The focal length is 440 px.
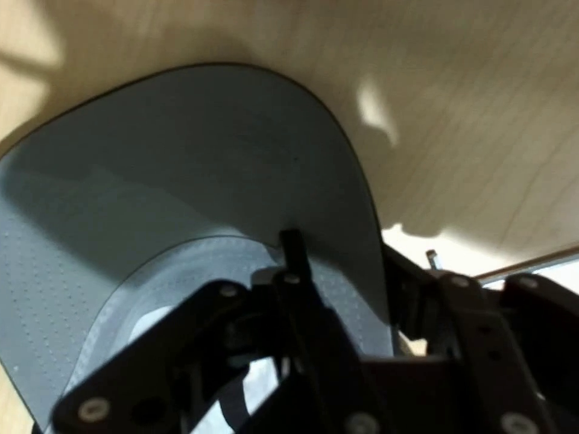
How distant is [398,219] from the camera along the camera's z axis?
0.187 m

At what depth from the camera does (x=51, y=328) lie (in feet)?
0.634

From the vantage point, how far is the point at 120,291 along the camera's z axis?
18.8 centimetres

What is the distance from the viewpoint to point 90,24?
0.168m

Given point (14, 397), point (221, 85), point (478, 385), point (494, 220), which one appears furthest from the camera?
point (14, 397)

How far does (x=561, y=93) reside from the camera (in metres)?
0.164

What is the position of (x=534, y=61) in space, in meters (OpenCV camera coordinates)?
(0.085, -0.054, 0.161)

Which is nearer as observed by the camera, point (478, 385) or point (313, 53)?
point (478, 385)

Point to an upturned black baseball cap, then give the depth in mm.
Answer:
[107,199], 175 mm

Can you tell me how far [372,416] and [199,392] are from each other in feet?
0.152

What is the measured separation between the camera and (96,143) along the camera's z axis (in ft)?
0.552

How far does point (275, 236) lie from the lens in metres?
0.172

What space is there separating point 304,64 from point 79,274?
5.06 inches

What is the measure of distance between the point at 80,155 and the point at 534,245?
0.605 ft

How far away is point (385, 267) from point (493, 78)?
0.262 feet

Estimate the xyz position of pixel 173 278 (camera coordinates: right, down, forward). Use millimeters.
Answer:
(-50, 26, 185)

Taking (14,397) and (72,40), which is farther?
(14,397)

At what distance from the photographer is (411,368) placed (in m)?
0.096
